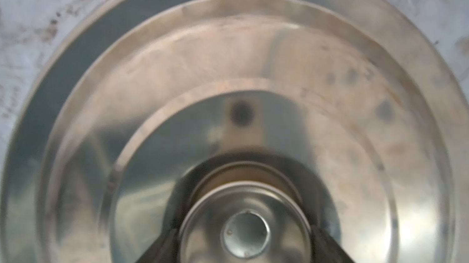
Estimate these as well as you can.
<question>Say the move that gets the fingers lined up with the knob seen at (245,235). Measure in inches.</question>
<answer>Left by 0.0 inches, up by 0.3 inches</answer>
